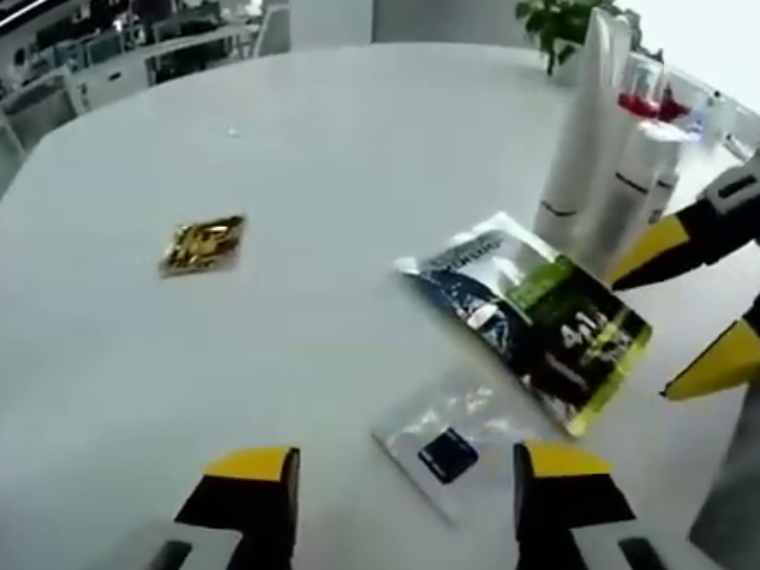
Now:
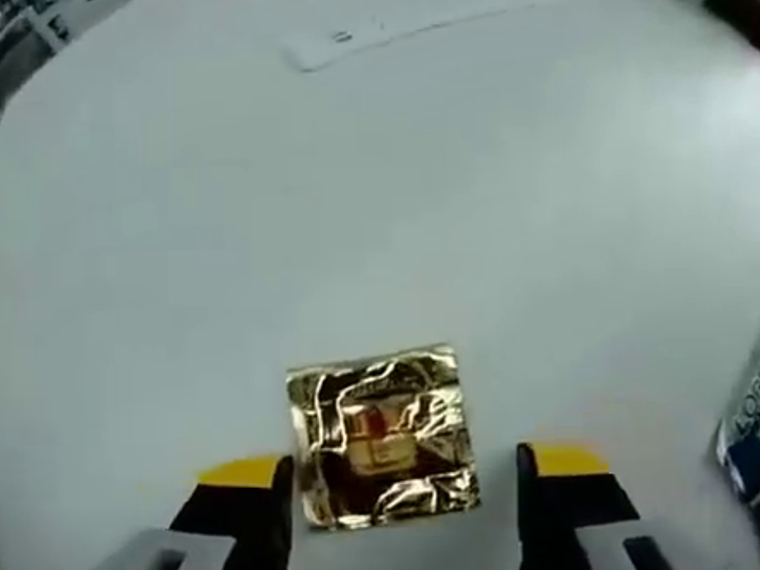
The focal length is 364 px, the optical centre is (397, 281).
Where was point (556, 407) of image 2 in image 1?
[285, 236]
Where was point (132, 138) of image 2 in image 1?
[142, 159]
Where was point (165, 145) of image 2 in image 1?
[158, 162]
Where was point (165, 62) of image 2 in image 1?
[166, 129]
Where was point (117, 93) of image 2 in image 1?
[135, 140]
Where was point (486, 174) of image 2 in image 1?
[293, 169]
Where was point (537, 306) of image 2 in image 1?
[291, 206]
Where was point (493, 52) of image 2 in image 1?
[334, 126]
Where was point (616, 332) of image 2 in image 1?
[332, 215]
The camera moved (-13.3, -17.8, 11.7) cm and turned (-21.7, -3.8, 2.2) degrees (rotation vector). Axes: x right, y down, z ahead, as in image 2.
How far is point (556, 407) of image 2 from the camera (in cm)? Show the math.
Match in image 1: (285, 236)
Lens distortion: too large to triangulate
Depth by eye ~ 12.5 cm
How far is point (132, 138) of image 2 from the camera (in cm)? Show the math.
Match in image 1: (142, 159)
Lens distortion: too large to triangulate
Depth by eye ~ 19.5 cm
